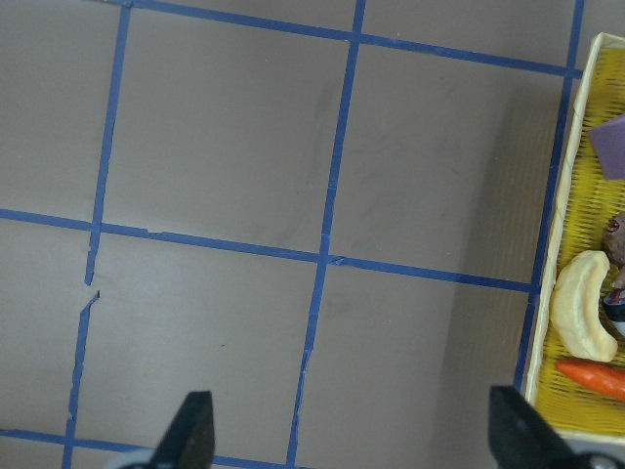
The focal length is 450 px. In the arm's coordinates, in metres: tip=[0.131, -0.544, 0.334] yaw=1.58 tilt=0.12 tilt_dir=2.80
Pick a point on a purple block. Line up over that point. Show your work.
Purple block: at (608, 136)
Going straight down, the gripper lands at: (316, 293)
Error right in the picture: about 0.295 m
Error up in the picture: about 0.154 m
Picture right, in the arm's axes = (cos(yaw), sin(yaw)) = (cos(1.58), sin(1.58)) = (-0.009, 1.000)
Picture up, in the arm's axes = (-sin(yaw), cos(yaw)) = (-1.000, -0.009)
Move = error right * picture right + error up * picture up = 0.295 * (-0.009, 1.000) + 0.154 * (-1.000, -0.009) = (-0.157, 0.294) m
Target = tip + move = (0.131, -0.544) + (-0.157, 0.294) = (-0.026, -0.250) m
Length of the move = sqrt((-0.157)^2 + 0.294^2) = 0.333 m
Already lined up (within 0.02 m)? 0.333 >= 0.02, so no
